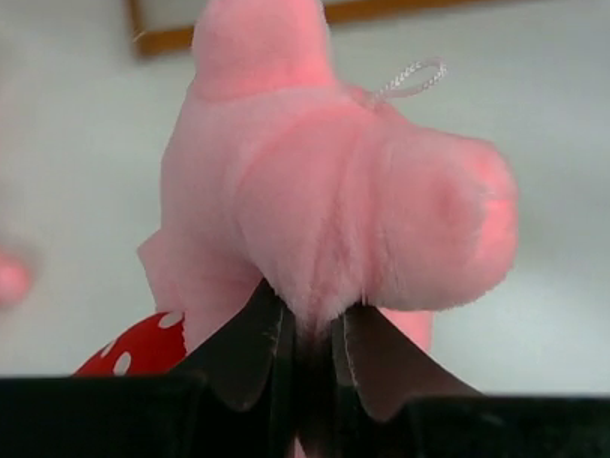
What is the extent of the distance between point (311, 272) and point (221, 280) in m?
0.038

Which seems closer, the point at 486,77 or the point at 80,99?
the point at 80,99

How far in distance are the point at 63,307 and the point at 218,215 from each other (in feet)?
1.272

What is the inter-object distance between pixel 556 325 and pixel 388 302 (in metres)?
0.435

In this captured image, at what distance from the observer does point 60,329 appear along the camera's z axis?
1.524 ft

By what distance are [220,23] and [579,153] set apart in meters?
0.495

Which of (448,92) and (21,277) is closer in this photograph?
(21,277)

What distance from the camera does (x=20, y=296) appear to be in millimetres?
451

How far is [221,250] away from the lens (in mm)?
133

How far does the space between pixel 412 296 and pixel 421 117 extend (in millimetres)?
457

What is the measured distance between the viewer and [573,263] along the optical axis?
0.507 meters

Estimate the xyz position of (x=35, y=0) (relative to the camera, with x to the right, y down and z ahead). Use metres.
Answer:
(-0.257, -0.217, 0.547)

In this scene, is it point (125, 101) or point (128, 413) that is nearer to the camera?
point (128, 413)

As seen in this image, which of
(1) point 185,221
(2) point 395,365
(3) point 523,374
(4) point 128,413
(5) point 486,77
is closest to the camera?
(4) point 128,413

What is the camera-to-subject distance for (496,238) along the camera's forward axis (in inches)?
3.96

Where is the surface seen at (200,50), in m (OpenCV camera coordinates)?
(-0.023, -0.040, 0.130)

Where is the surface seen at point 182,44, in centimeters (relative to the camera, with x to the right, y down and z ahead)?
(-11.1, -16.8, 52.5)

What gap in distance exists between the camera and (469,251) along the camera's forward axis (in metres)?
0.100

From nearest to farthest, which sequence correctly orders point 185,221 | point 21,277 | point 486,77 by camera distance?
1. point 185,221
2. point 21,277
3. point 486,77

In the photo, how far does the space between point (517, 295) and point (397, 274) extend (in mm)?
427

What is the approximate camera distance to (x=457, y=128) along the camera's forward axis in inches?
21.13

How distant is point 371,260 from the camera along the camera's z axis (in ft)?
0.347

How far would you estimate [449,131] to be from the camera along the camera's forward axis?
1.757 feet
